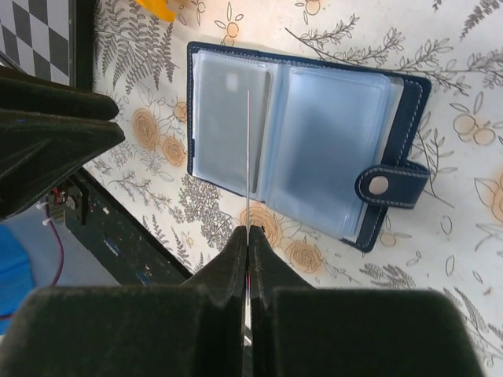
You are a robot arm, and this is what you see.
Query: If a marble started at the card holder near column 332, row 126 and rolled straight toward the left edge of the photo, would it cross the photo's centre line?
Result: yes
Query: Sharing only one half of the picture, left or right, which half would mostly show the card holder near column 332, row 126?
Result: right
